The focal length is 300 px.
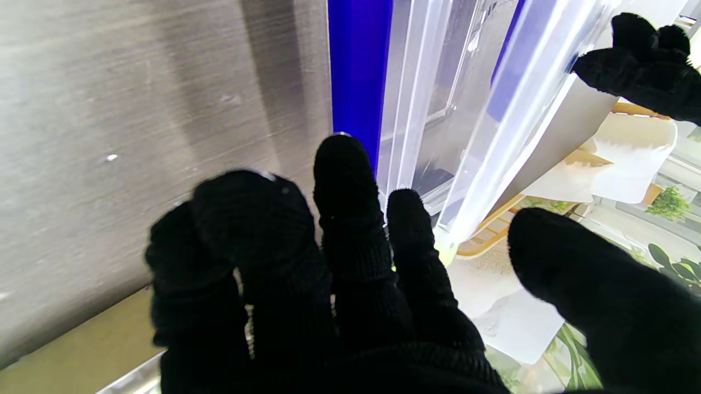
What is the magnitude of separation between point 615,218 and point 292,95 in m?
0.72

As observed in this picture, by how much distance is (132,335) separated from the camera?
159 millimetres

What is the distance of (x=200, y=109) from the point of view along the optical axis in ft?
0.44

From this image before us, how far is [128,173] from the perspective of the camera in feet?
0.43

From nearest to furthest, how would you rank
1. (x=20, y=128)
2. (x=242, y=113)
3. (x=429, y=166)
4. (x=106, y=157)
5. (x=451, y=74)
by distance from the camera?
(x=20, y=128)
(x=106, y=157)
(x=242, y=113)
(x=451, y=74)
(x=429, y=166)

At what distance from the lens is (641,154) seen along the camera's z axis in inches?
29.89

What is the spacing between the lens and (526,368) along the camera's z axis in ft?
1.31

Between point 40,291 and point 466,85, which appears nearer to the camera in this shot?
point 40,291

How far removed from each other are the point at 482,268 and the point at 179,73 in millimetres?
529

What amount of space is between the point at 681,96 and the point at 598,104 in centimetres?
63.7

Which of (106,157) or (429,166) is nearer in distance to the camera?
(106,157)

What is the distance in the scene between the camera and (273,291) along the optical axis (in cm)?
6.1

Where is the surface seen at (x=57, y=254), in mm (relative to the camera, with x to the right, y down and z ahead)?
(-136, 27, 134)

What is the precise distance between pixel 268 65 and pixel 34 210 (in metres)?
0.11

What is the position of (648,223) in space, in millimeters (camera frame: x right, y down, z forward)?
(585, 59, 592)

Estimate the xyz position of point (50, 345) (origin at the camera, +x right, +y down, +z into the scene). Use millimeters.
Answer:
(-167, 82, 159)

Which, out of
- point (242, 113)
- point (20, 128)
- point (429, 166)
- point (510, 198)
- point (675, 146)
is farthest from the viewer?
point (675, 146)

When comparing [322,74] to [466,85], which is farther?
[466,85]

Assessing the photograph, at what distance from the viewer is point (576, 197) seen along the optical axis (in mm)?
656

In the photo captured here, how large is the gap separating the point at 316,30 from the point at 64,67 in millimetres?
97

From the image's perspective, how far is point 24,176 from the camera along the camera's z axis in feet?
0.36

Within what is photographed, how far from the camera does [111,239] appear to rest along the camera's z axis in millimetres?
146
